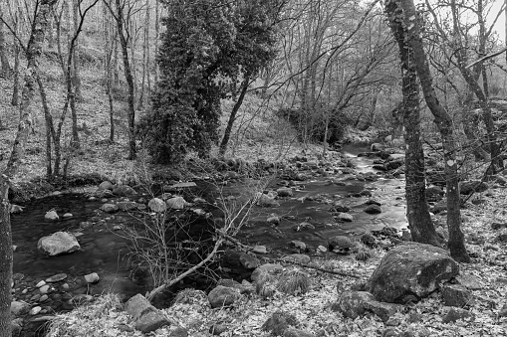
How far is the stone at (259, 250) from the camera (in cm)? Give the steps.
Edge pixels: (252, 250), (268, 251)
True size ≈ 38.3 cm
Size in the image = √((268 - 252)² + (251 - 250)²) = 16 px
Focal length ≈ 360 px
Distance from the camera = focal length · true size / size in the image = 360 · 38.3 / 16 = 861.7 cm
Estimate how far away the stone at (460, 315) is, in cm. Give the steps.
Edge pixels: (442, 320), (474, 316)
True size ≈ 37.3 cm
Size in the image = √((474 - 442)² + (320 - 316)²) = 32 px
Distance from the camera = focal length · true size / size in the image = 360 · 37.3 / 32 = 419.6 cm
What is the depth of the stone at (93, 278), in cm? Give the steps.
Edge pixels: (84, 278), (100, 278)
True size ≈ 32.0 cm
Size in the image = 100 - 84 = 16 px
Distance from the camera = focal length · true size / size in the image = 360 · 32.0 / 16 = 720.0 cm
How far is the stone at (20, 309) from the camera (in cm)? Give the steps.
Edge pixels: (10, 307), (29, 307)
True size ≈ 31.9 cm
Size in the image = 29 - 10 = 19 px
Distance from the camera = focal length · true size / size in the image = 360 · 31.9 / 19 = 604.4 cm
